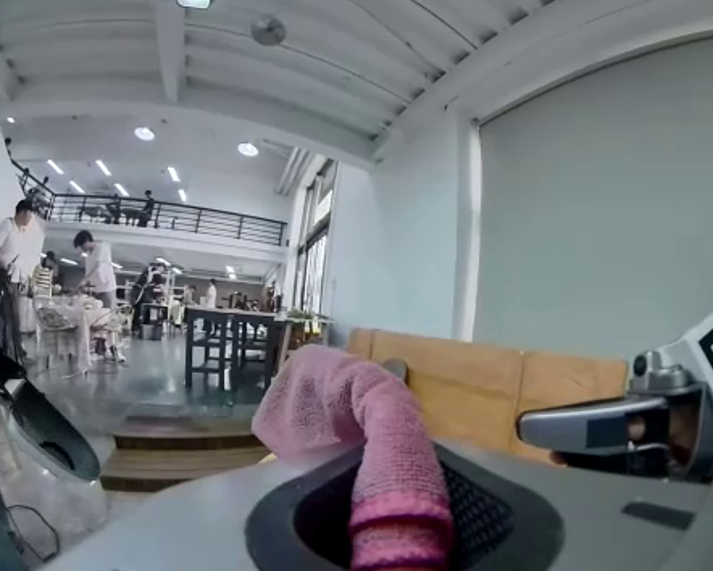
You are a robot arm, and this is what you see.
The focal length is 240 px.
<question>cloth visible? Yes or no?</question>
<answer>yes</answer>
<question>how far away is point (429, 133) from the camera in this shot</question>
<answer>171 centimeters</answer>
